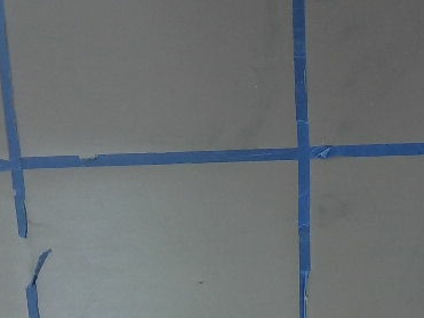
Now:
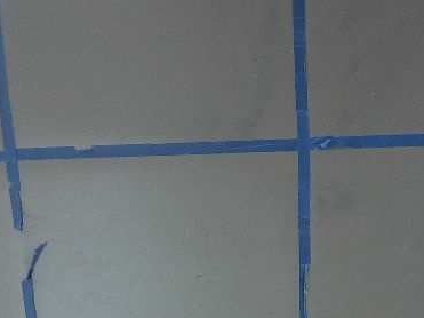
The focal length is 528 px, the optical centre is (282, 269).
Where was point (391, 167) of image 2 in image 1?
[389, 176]
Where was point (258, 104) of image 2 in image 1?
[259, 114]
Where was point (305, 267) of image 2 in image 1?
[305, 273]
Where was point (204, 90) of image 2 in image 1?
[205, 101]
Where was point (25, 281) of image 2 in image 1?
[29, 288]
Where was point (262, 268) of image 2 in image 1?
[262, 275]
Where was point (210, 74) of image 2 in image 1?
[212, 85]
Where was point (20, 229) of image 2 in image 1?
[24, 236]
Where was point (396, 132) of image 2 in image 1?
[394, 141]
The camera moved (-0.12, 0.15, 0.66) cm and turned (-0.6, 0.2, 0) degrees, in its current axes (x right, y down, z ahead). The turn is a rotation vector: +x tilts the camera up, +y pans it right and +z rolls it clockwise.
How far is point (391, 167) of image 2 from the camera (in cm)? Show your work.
Match in image 1: (389, 176)
Lens distortion: small
Without the rotation = (389, 176) rotated by (0.6, -0.2, 0) degrees = (387, 170)
Shift in x = 387 - 391 = -4 px, too small to triangulate
Depth ≈ 45.2 cm
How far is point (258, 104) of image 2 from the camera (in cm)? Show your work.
Match in image 1: (259, 114)
Lens distortion: small
Without the rotation = (259, 114) rotated by (0.6, -0.2, 0) degrees = (257, 108)
Shift in y = 108 - 104 = 4 px, too small to triangulate
Depth ≈ 43.9 cm
